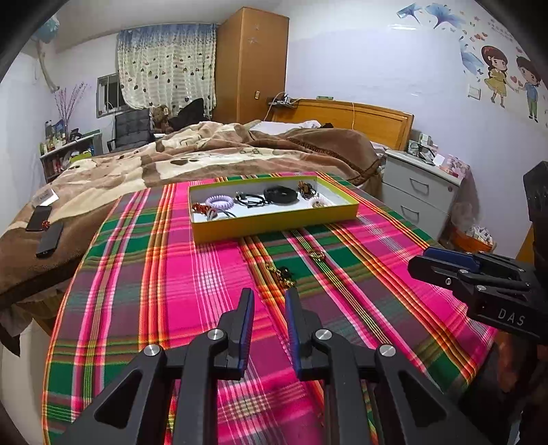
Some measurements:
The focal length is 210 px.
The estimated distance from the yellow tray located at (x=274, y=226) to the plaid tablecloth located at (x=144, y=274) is 189 mm.
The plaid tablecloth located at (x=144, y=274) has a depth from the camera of 217 mm.
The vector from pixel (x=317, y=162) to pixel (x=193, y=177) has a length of 570 mm.
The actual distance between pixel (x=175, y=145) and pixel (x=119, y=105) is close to 1638 mm.
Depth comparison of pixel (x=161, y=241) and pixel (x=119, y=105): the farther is pixel (x=119, y=105).
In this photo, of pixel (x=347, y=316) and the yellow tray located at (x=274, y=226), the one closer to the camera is pixel (x=347, y=316).
